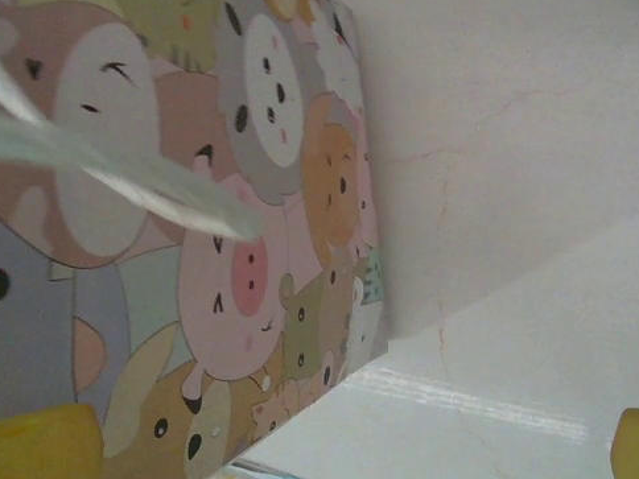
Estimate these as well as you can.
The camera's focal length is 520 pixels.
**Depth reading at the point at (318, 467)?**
34.1 centimeters

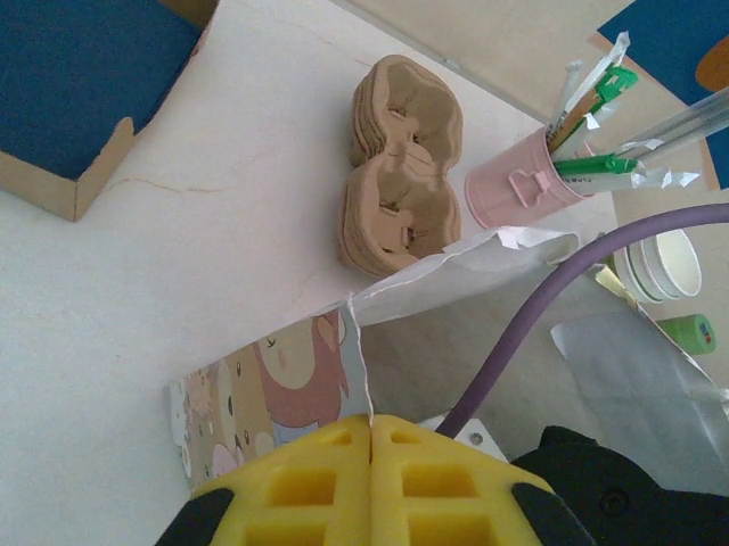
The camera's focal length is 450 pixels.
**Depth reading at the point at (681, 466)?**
16.2 centimeters

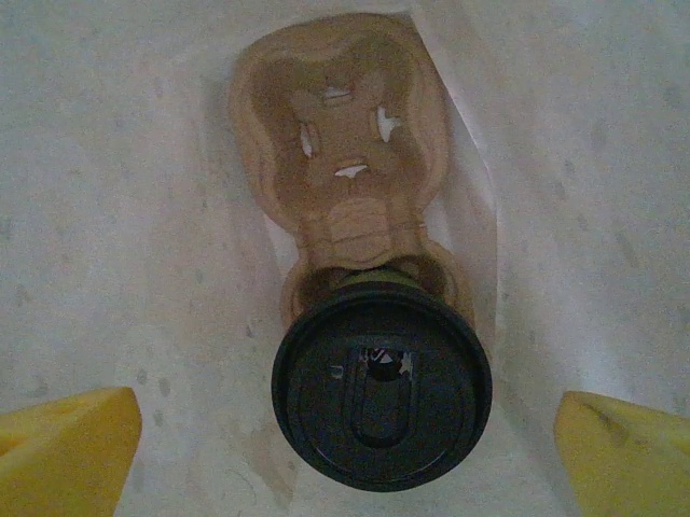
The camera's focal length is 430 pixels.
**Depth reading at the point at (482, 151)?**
24.7 centimeters

